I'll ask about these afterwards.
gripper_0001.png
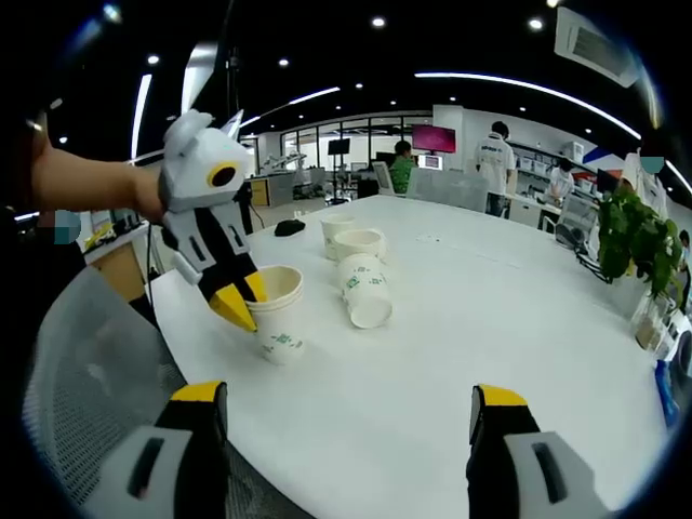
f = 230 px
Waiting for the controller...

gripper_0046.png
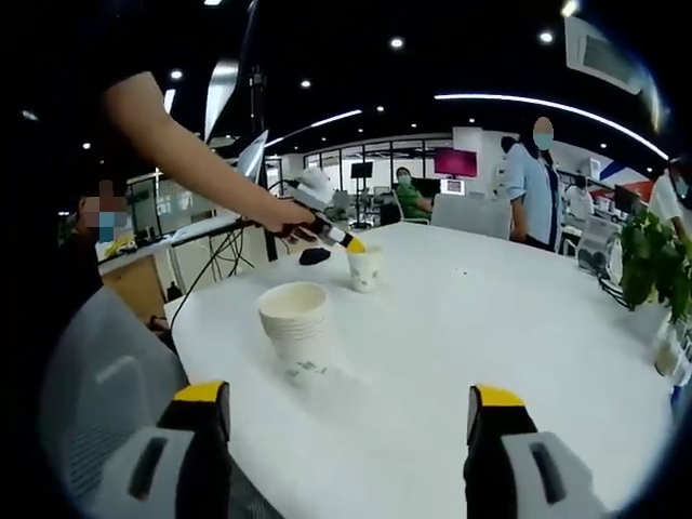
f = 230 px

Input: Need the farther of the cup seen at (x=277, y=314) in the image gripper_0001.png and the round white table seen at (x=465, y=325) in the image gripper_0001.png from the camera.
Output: round white table
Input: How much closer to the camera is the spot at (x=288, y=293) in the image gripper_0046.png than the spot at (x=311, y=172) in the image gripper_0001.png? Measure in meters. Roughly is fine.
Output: 4.52
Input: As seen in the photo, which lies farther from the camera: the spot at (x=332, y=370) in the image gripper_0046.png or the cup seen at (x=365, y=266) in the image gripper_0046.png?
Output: cup seen at (x=365, y=266) in the image gripper_0046.png
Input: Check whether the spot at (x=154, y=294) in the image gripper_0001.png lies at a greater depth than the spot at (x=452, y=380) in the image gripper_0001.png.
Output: yes
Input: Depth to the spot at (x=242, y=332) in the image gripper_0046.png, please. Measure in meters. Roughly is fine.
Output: 0.35
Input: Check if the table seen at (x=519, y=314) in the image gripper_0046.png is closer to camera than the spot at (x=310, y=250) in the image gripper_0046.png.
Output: yes
